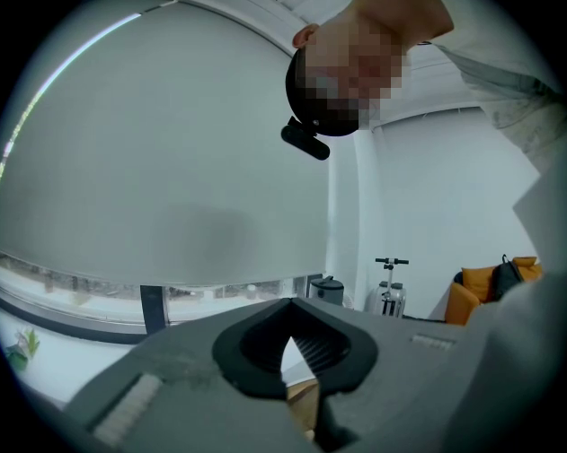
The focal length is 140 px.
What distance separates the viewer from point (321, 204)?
32.86 inches

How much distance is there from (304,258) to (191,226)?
1.785ft

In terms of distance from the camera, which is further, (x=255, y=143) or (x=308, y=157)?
(x=308, y=157)

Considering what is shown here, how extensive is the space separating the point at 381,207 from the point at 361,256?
88.4 centimetres

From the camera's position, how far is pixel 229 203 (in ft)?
1.500

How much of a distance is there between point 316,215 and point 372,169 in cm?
87.3

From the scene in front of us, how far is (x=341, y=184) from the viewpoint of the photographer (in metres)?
0.859

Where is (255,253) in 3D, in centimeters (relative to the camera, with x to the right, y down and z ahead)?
(-10.9, 10.6, 51.9)

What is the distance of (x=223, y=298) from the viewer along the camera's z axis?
62.6 centimetres

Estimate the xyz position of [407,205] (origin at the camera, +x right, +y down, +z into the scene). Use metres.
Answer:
(1.408, -0.241, 1.210)

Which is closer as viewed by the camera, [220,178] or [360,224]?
[220,178]

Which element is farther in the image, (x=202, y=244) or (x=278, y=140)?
(x=278, y=140)

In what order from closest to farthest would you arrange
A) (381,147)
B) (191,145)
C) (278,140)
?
(191,145) < (278,140) < (381,147)

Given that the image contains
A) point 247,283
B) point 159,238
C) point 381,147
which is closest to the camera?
point 159,238

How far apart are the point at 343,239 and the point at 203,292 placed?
0.835 metres

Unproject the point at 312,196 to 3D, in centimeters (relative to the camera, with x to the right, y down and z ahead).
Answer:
(16.9, -18.0, 77.6)

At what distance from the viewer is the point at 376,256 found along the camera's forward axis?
3.529ft

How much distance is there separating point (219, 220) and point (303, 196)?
17.93 inches

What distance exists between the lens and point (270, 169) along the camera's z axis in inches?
22.97

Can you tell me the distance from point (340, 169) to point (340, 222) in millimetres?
391

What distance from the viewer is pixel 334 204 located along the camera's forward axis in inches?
34.58

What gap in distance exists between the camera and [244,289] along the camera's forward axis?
0.720 metres

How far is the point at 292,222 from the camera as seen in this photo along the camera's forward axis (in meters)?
0.658
